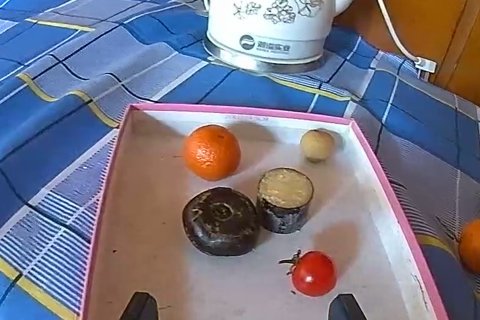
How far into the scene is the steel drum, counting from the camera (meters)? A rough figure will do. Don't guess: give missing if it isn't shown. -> missing
Give a pixel on the cherry tomato, and its distance along the optical axis in meters. Don't guess: give missing if it isn't shown. -> x=312, y=274, 0.20m
Find the pink-edged white tray. Give the pixel, then the depth in meters. Don't guess: give missing if it isn't shown. -> x=359, y=230, 0.26m
